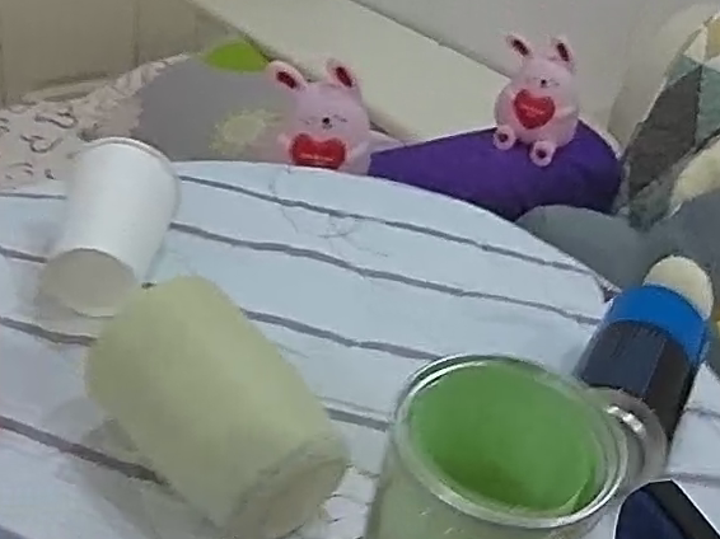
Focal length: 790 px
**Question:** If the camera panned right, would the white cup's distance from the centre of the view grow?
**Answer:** yes

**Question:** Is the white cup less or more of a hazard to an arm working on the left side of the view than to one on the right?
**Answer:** more

